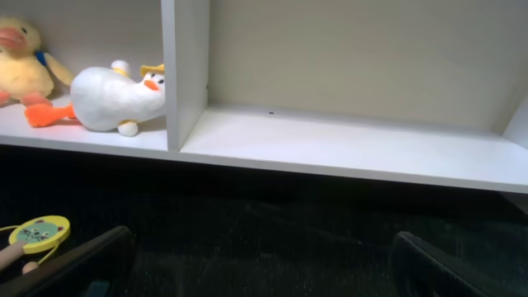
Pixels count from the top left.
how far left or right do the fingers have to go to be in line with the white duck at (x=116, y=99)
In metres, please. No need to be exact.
left 0.17 metres
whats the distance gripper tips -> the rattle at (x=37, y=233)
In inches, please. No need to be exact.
about 12 inches
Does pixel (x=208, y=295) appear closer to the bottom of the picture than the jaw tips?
yes
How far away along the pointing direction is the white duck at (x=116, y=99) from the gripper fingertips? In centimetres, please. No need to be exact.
about 22 centimetres
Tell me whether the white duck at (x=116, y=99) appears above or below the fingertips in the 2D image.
above
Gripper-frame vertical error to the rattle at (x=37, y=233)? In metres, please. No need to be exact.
down 0.13 metres
